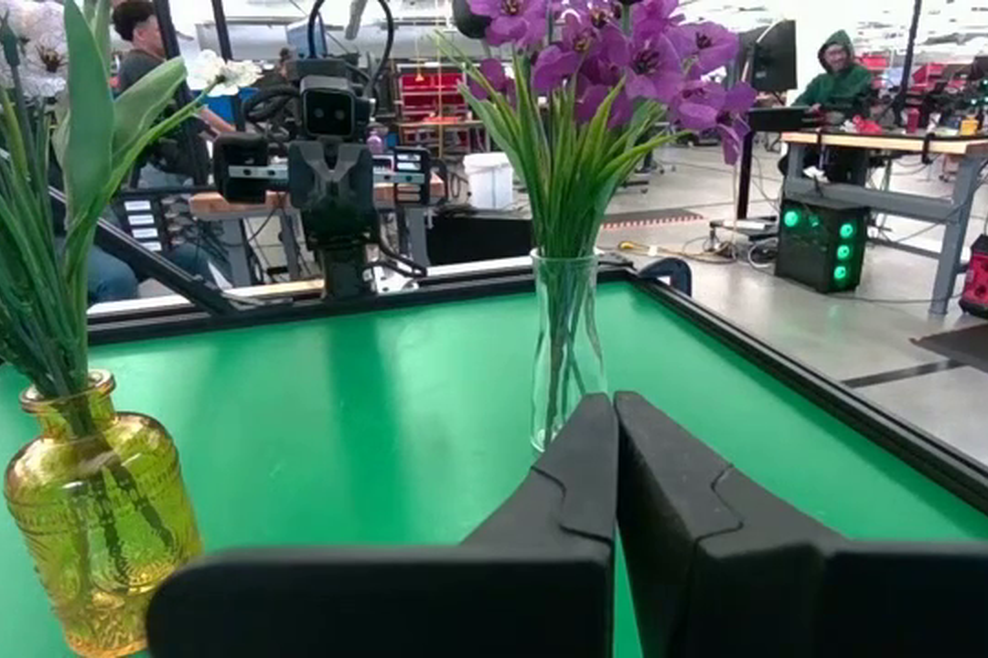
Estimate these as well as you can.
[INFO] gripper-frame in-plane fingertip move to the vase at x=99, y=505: 202 millimeters left, 104 millimeters down
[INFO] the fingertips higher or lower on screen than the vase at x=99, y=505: higher
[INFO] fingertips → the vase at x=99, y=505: 254 millimeters
